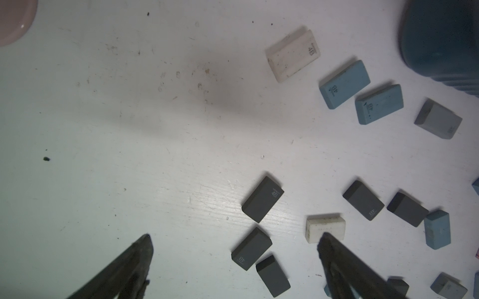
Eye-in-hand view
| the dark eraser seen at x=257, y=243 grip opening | 1.0 inches |
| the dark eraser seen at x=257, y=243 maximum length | 1.8 inches |
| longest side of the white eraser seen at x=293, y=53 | 1.8 inches |
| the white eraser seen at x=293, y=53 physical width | 1.3 inches |
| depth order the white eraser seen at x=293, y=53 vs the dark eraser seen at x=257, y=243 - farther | the dark eraser |
